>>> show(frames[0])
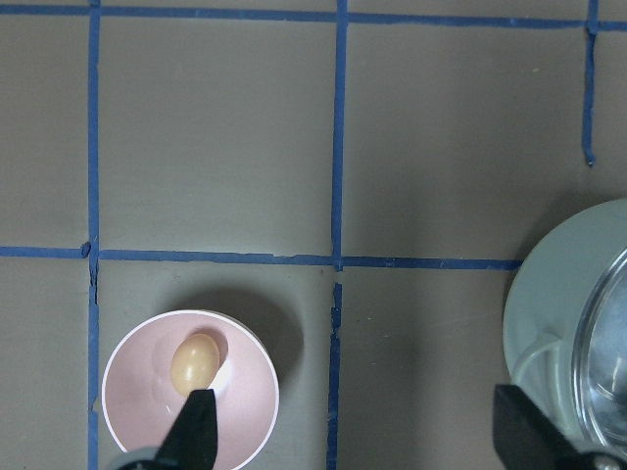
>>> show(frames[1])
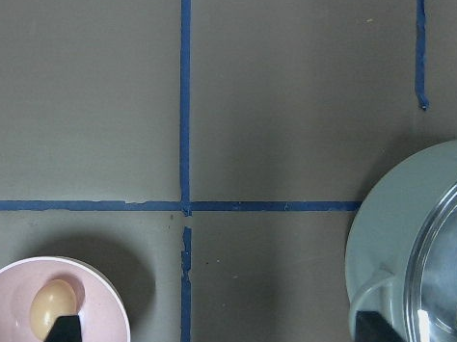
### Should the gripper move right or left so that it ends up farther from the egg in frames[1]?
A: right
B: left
A: right

